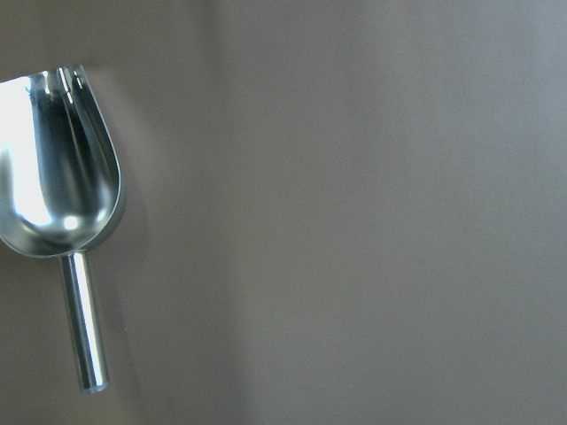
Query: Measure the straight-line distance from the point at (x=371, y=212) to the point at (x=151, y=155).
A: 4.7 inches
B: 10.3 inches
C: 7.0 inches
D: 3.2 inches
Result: C
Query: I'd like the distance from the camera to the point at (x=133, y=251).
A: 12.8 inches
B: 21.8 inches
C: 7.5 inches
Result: A
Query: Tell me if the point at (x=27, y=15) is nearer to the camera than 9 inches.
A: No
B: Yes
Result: A
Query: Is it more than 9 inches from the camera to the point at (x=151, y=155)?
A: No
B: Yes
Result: B
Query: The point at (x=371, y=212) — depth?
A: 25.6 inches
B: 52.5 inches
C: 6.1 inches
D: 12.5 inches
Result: D
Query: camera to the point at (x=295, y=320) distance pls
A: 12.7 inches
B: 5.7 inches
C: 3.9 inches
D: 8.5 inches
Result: A
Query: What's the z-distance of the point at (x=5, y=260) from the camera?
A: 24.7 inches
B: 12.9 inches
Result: B
